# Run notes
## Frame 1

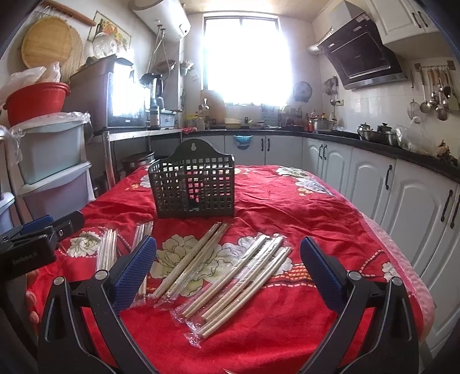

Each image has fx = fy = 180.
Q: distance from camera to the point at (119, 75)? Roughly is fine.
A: Depth: 572 millimetres.
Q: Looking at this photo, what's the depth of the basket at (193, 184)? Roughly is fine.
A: 347 millimetres.
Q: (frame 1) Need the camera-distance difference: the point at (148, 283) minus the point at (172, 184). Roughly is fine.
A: Approximately -151 millimetres.
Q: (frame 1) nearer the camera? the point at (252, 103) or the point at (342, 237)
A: Going with the point at (342, 237).
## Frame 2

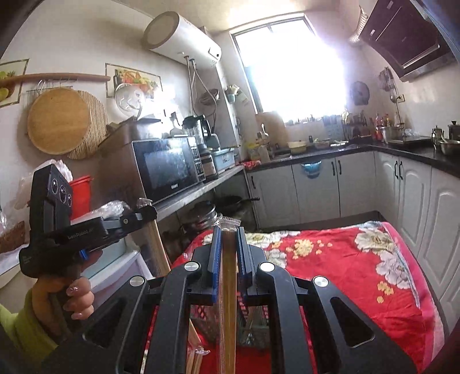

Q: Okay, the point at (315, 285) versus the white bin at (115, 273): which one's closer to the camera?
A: It looks like the point at (315, 285) is nearer.
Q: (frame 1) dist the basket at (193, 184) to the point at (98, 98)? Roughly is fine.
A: My estimate is 635 millimetres.
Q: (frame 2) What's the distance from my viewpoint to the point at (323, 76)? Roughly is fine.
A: Close to 1572 millimetres.
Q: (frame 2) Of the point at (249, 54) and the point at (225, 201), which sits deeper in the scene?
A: That would be the point at (249, 54).
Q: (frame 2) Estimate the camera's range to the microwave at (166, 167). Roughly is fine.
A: It's about 739 millimetres away.
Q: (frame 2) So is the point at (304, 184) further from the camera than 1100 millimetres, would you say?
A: Yes
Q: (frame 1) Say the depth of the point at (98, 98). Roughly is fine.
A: Roughly 518 millimetres.
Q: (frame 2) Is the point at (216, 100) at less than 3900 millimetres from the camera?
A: Yes
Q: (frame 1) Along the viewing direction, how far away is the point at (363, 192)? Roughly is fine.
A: Depth: 828 millimetres.
